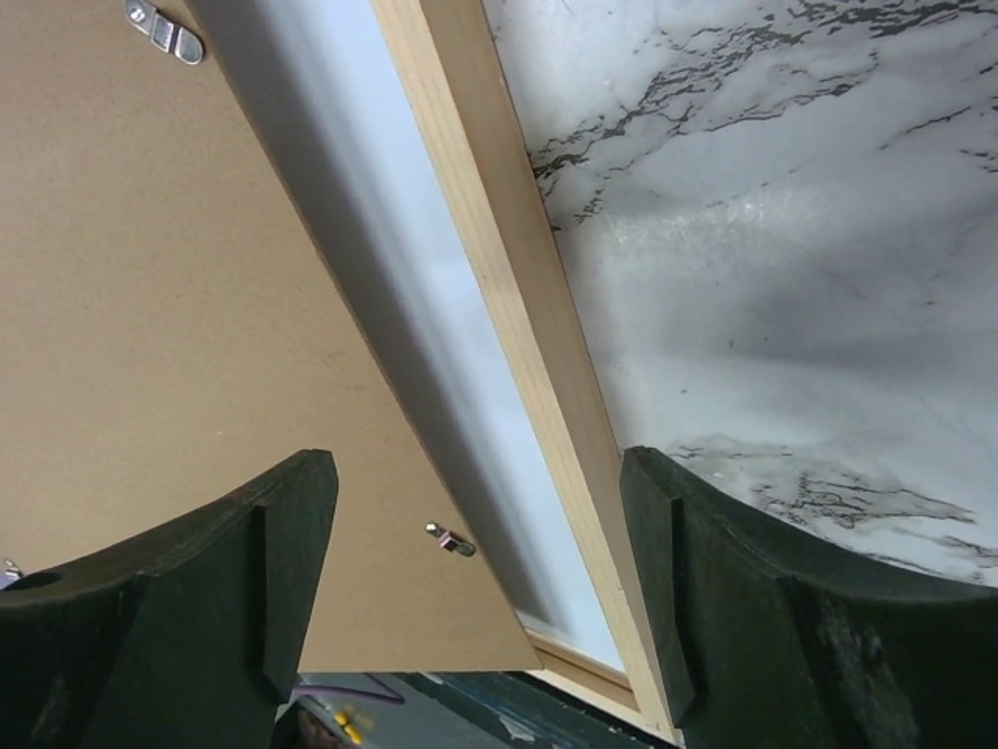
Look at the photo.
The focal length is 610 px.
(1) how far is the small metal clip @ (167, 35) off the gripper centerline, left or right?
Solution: Close to 8.2 cm to the left.
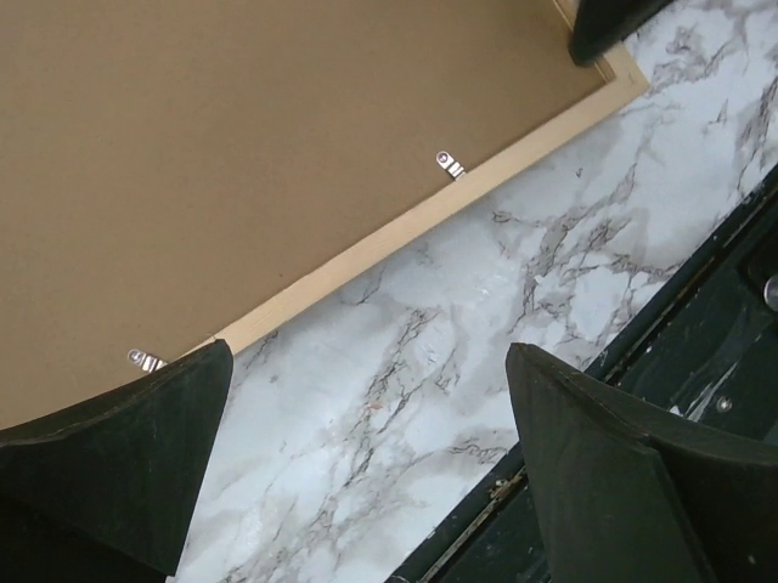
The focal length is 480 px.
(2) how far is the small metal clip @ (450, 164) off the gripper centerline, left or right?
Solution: Close to 3.9 cm to the right.
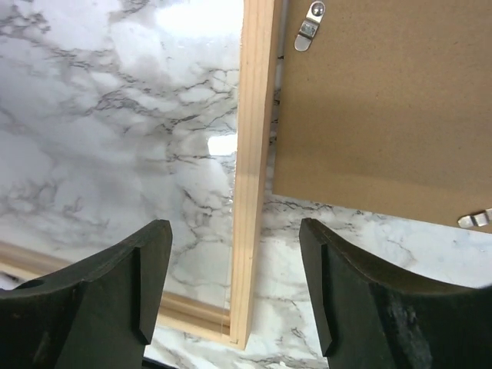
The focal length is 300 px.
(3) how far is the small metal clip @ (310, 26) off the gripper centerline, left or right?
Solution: Close to 3.8 cm to the right.
